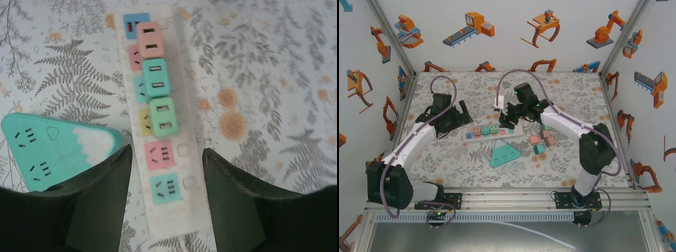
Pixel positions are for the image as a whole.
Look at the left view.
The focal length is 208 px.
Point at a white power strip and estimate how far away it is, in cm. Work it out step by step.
Position in the image: (191, 210)
Edges: (131, 124), (191, 115)
Apparent size = √((191 - 131)² + (124 - 115)²) = 61 px
Physical size ≈ 7.6 cm
Distance = focal length · physical size / apparent size = 208 · 7.6 / 61 = 25.9 cm
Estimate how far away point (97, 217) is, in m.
0.079
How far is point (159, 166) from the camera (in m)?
0.254
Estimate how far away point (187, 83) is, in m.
0.300
